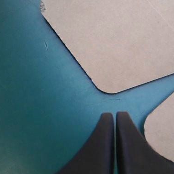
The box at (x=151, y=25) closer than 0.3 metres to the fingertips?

yes

